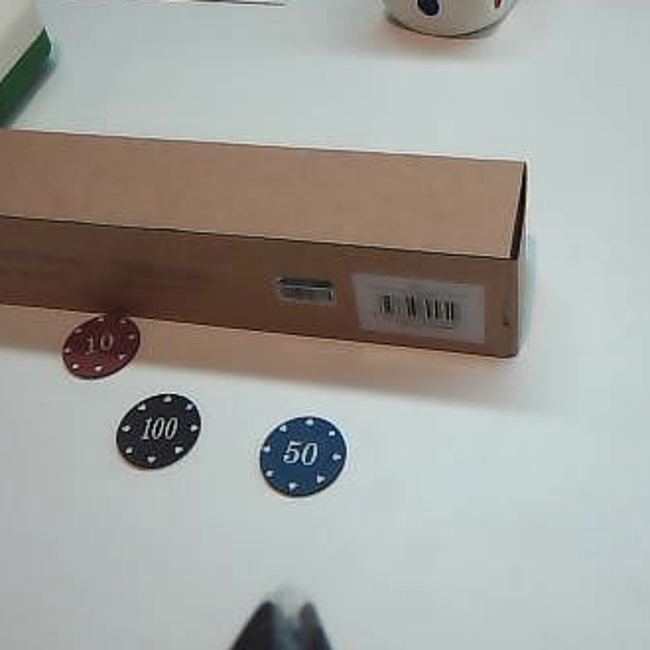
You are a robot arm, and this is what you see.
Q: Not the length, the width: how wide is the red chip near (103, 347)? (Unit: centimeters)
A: About 4.0 cm, judging by the image.
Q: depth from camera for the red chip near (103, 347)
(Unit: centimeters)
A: It's roughly 45.0 cm from the lens.
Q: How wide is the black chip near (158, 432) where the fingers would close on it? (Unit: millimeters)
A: Around 39 mm across.
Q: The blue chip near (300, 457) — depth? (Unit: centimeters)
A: 39.4 cm, roughly.
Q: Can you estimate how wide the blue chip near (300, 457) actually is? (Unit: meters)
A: The blue chip near (300, 457): about 0.039 m.
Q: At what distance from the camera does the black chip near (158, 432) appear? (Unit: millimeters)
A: It's about 412 mm away.
